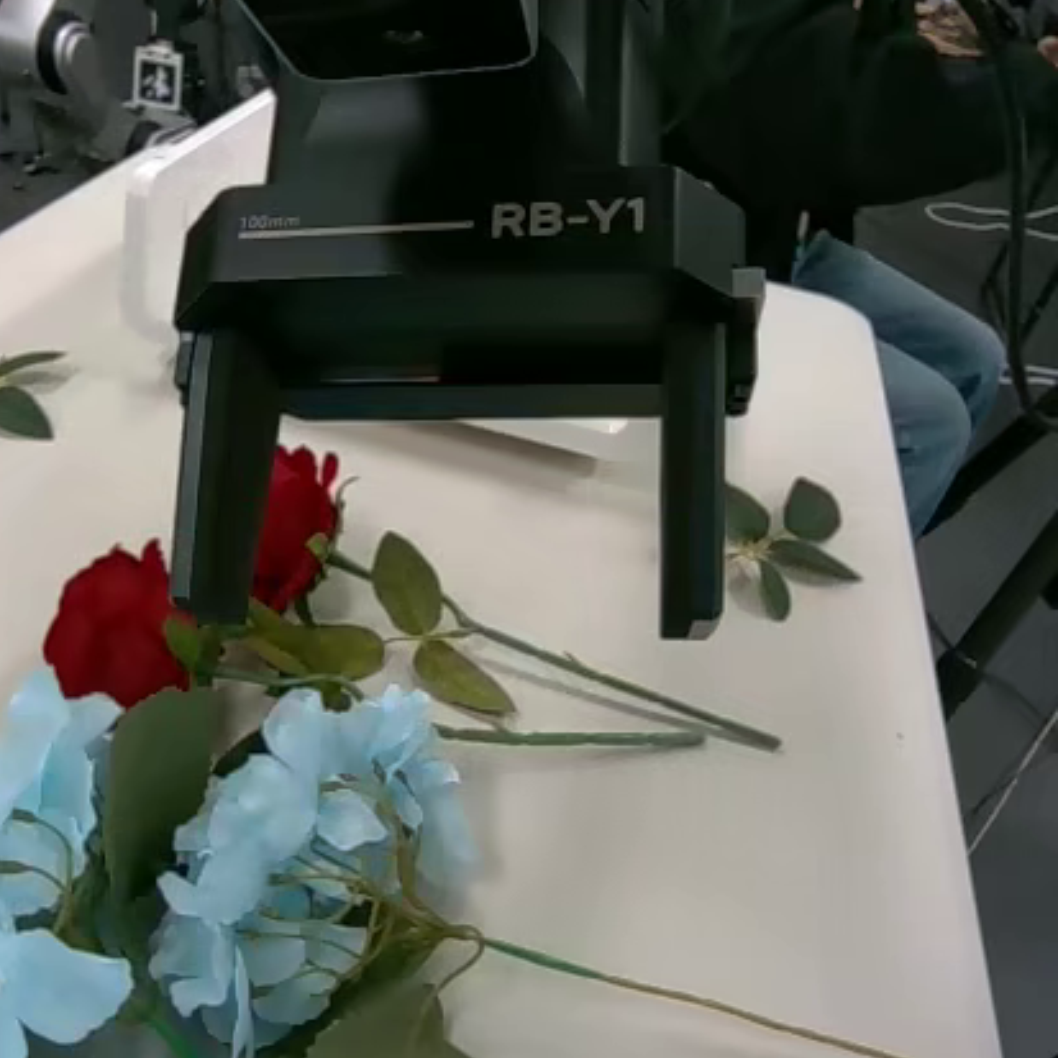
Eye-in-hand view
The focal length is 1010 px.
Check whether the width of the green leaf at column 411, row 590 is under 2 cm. no
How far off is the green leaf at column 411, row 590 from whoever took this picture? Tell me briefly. About 54.8 cm.
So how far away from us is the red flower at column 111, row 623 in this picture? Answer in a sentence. That's 42.1 cm.
